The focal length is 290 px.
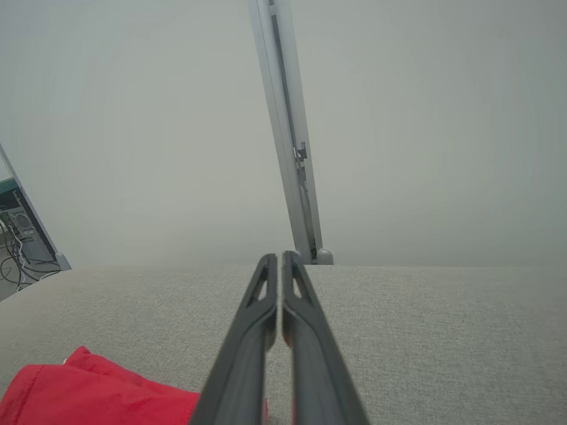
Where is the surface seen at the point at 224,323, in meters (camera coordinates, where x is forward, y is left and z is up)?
(0.321, 0.068, -0.126)

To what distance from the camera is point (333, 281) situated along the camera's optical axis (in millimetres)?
384

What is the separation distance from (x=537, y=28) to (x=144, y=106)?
30.89 inches

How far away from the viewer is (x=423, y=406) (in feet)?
0.651

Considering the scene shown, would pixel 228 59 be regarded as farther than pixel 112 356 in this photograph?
Yes

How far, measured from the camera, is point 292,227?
737mm

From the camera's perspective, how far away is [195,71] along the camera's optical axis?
65.5 cm

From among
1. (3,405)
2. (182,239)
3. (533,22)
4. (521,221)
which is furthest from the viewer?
(182,239)

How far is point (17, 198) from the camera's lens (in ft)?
4.217

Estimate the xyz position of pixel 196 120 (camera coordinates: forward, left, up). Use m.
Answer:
(0.701, 0.206, 0.217)

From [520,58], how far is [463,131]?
0.426 ft

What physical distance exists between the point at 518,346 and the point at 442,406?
0.097m

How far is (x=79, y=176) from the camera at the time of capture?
3.003ft

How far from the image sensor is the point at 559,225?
21.34 inches

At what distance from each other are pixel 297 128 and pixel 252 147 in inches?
4.48

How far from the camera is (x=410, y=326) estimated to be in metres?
0.278

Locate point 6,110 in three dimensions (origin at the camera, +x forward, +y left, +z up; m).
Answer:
(0.906, 0.892, 0.330)

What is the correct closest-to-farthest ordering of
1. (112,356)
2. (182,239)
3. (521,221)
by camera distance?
(112,356) → (521,221) → (182,239)

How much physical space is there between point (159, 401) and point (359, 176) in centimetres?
55.1

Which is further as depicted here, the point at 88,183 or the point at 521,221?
the point at 88,183

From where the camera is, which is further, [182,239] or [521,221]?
[182,239]

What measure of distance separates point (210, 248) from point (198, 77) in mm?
447

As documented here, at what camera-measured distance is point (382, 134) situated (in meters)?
0.592
